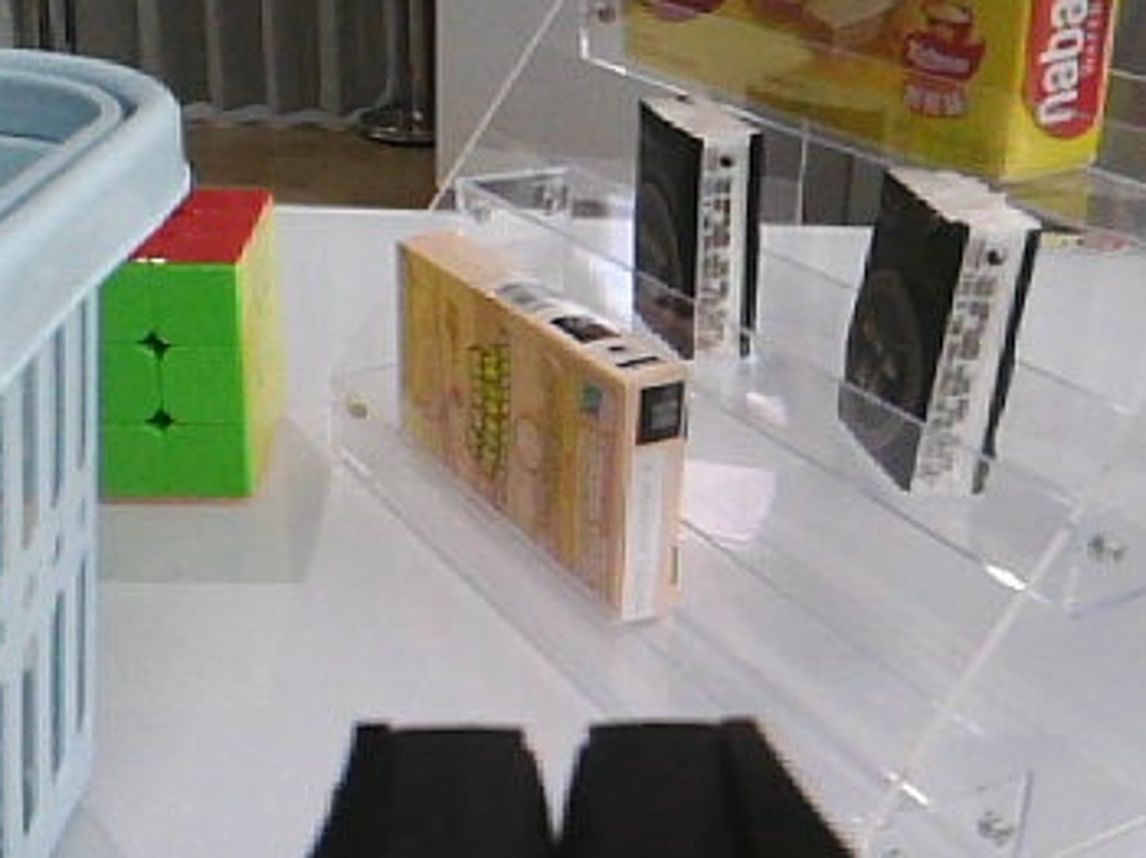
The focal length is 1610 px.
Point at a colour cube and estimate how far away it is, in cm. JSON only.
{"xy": [191, 316], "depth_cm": 54.8}
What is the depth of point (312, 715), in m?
0.462
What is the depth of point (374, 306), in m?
0.774
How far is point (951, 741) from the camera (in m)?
0.458
